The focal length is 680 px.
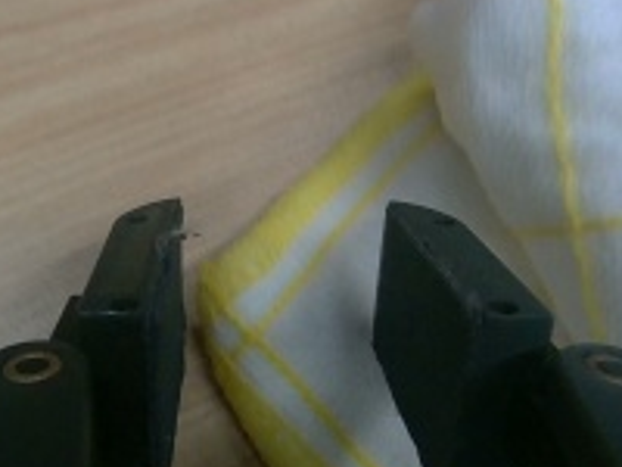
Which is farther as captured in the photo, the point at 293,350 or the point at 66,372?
the point at 293,350

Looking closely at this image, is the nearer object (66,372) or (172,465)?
(66,372)

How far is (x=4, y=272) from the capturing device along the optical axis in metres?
0.110

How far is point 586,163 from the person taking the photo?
115 millimetres

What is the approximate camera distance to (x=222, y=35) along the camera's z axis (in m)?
0.141

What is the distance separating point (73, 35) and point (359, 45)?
0.060 m

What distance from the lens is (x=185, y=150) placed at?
12.7 cm

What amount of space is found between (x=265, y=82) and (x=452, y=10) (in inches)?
1.50

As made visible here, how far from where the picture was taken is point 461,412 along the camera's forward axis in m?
0.077

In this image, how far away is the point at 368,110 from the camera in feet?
0.453

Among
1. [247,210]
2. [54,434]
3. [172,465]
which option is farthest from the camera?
[247,210]

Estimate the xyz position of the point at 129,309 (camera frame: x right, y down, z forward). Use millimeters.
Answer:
(-20, 8, 71)

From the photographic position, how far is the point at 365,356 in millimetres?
113

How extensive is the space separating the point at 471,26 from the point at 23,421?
10.4 centimetres

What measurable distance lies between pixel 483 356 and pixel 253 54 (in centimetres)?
8.8

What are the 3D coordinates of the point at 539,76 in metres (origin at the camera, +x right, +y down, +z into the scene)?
(0.039, -0.027, 0.124)

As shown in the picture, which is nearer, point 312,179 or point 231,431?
point 231,431

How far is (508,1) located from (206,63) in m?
0.059

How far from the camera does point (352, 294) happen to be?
11.9cm

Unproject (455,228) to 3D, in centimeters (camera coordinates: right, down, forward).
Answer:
(1.9, -0.1, 9.4)

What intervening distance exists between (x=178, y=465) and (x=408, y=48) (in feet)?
0.318

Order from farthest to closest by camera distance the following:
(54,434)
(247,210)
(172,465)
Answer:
(247,210), (172,465), (54,434)

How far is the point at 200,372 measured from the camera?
0.108 meters
